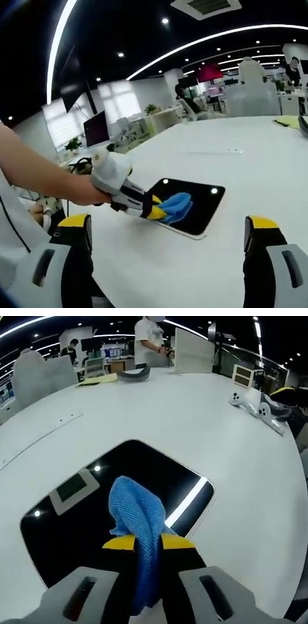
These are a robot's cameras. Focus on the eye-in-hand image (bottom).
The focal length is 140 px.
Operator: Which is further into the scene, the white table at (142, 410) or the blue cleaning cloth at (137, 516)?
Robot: That's the white table.
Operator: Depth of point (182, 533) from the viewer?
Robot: Approximately 13 cm.
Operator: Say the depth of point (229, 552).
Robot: About 12 cm from the camera.
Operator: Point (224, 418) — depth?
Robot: The camera is 33 cm from point (224, 418).
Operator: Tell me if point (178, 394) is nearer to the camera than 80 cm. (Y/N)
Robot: Y
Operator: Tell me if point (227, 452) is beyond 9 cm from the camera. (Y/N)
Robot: Y
